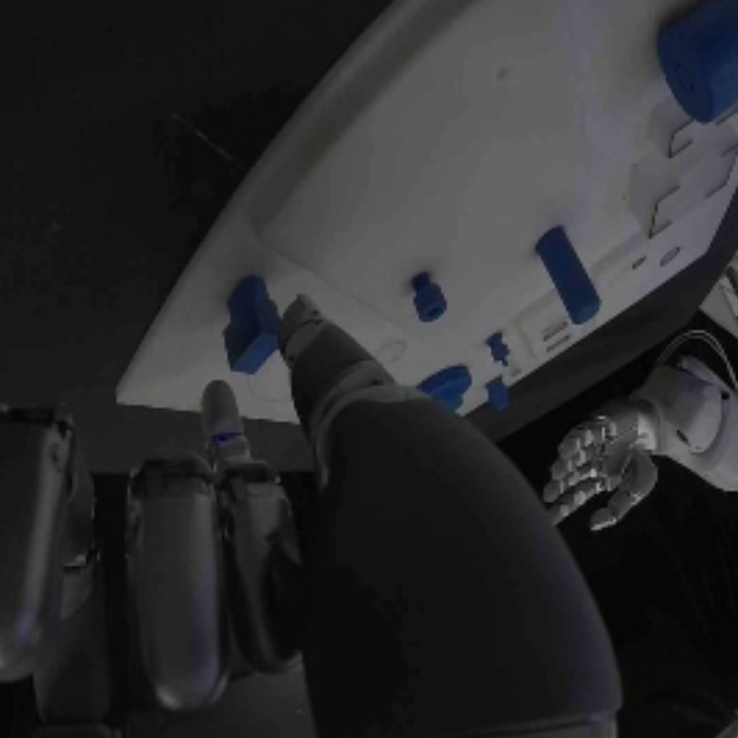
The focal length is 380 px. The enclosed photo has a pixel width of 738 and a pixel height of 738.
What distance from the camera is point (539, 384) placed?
503 millimetres

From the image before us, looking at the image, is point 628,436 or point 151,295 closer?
point 151,295

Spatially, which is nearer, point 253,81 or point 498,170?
point 253,81

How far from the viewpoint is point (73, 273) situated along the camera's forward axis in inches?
4.10

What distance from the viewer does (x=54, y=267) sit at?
3.88 inches

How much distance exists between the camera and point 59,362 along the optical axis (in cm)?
12.7

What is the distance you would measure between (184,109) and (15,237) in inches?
2.52

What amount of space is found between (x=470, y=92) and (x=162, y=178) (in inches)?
3.60

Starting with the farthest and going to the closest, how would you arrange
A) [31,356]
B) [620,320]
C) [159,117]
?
[620,320] > [31,356] > [159,117]

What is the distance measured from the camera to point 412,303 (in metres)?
0.17

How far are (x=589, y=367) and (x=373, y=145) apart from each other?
56.9 cm

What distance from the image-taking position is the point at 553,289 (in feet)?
0.85

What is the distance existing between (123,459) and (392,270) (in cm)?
19.5

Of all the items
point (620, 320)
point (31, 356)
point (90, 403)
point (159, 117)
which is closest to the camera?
point (159, 117)

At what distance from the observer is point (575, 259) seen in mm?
162

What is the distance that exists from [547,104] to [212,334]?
0.14 metres

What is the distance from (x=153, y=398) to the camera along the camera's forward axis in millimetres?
168

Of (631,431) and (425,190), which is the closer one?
(425,190)

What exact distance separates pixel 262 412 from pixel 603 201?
230mm

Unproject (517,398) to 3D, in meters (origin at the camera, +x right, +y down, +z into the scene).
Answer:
(0.209, 0.028, 0.510)

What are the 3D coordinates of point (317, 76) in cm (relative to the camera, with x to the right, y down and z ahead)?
(-1.2, -6.8, 9.7)

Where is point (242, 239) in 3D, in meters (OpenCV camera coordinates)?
(-0.042, -0.036, 0.122)

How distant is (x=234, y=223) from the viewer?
11.5 cm
